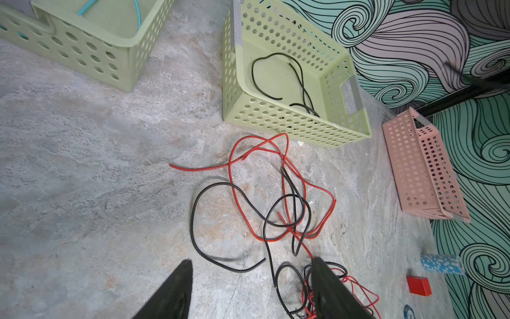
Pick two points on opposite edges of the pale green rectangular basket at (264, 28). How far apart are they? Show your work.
True size ≈ 22.1 cm
Opposite edges: (297, 14), (297, 139)
Apparent size = 139 - 14 = 125 px
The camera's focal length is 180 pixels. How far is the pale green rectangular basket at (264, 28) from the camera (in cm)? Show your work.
Distance from the camera = focal length · true size / apparent size = 180 · 22.1 / 125 = 31.8 cm
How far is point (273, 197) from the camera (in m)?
0.290
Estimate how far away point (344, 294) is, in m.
0.068
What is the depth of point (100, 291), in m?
0.162
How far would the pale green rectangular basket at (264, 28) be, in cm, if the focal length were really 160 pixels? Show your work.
Distance from the camera = focal length · true size / apparent size = 160 · 22.1 / 125 = 28.3 cm
